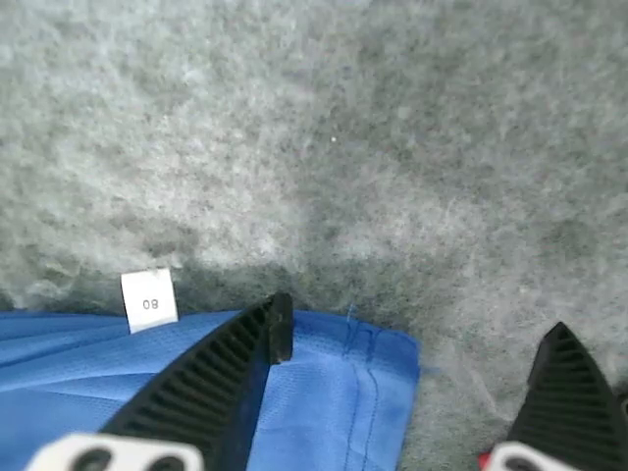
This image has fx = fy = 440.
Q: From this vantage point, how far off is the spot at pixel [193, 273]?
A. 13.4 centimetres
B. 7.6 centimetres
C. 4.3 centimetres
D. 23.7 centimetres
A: A
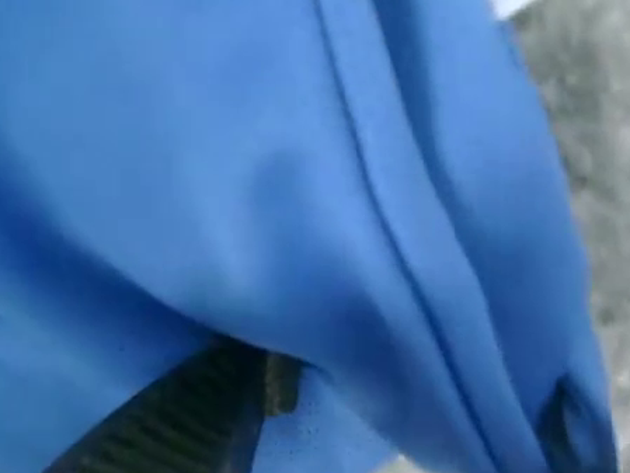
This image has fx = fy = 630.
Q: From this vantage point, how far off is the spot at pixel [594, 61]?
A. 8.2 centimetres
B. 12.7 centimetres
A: A
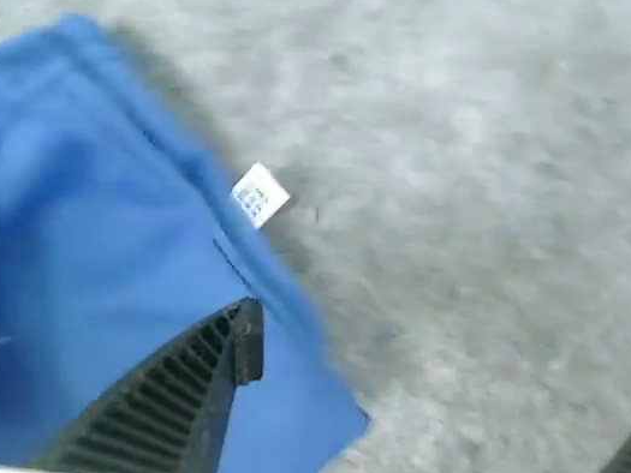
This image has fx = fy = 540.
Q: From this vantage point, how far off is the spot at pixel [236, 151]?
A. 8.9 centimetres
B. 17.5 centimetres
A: B
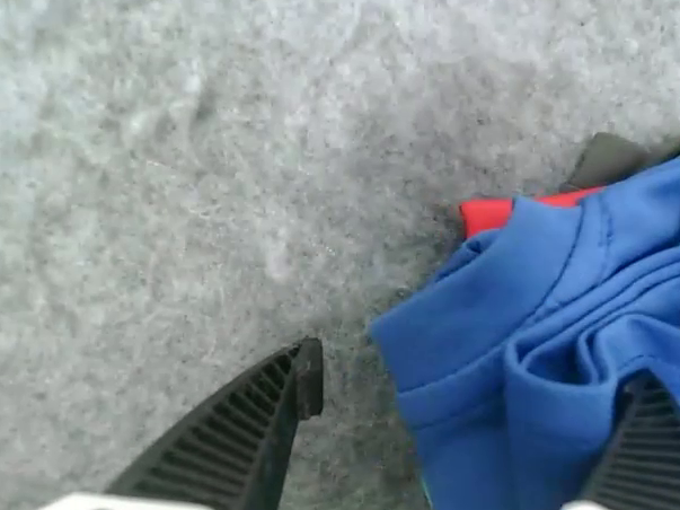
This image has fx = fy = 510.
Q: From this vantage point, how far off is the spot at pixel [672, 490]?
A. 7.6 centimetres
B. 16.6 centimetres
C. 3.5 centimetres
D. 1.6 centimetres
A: A
